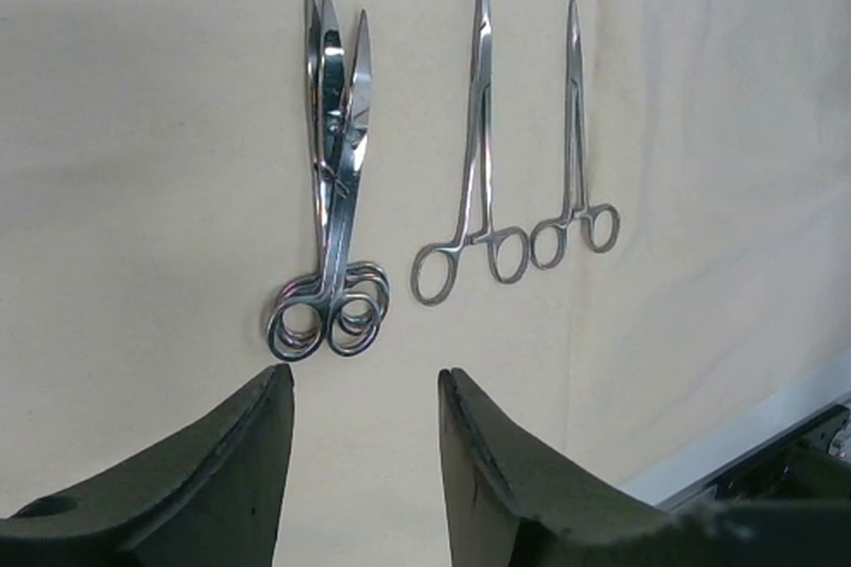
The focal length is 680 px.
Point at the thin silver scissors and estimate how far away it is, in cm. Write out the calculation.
Pixel: (338, 109)
Opposite edges: (325, 338), (362, 13)
Span in the image = √((362 - 325)² + (338 - 13)²) = 327 px
True span ≈ 12.7 cm
Depth = focal length · true span / span in the image = 680 · 12.7 / 327 = 26.4 cm
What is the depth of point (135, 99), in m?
0.22
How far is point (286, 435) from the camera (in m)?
0.14
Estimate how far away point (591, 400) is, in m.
0.41
